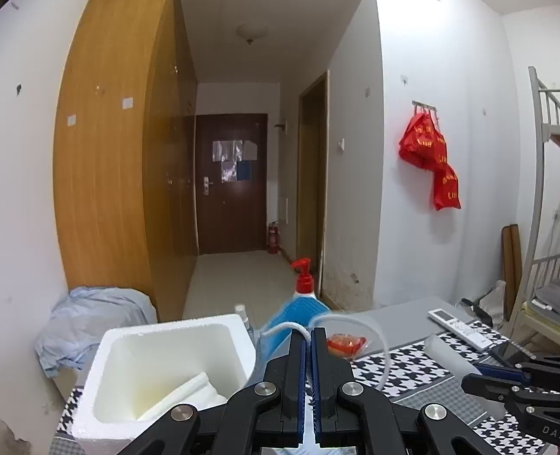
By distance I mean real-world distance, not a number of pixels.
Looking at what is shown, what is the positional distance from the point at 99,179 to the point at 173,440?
1485 mm

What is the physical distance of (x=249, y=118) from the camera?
3.685 metres

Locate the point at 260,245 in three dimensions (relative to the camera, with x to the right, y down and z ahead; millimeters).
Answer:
(-288, 269, 4025)

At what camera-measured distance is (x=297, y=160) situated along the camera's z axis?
9.488ft

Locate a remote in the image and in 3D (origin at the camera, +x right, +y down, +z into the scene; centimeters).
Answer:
[461, 328], at (41.0, 21.8, 47.1)

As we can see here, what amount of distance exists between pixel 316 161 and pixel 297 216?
2.105 ft

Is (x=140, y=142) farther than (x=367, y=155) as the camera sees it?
No

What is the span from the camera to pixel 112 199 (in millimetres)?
1203

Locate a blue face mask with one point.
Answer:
(294, 311)

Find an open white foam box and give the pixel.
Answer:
(165, 355)

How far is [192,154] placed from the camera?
351.3 cm

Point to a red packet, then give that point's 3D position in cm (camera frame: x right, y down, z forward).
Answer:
[346,342], at (12.4, 21.8, 46.3)

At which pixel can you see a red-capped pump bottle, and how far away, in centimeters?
(303, 276), 41.0 centimeters

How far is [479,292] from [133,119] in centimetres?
272.9

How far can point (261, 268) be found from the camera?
10.550ft

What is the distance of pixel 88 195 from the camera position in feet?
3.817

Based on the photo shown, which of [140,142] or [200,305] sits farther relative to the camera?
[200,305]

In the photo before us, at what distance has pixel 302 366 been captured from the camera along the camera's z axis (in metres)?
0.088

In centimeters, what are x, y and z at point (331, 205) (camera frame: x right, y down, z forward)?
(40.7, -17.8, 210.3)

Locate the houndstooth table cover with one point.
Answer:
(418,368)

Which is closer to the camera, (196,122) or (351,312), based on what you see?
(351,312)

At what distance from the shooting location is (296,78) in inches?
114.01

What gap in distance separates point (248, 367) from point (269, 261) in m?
3.270
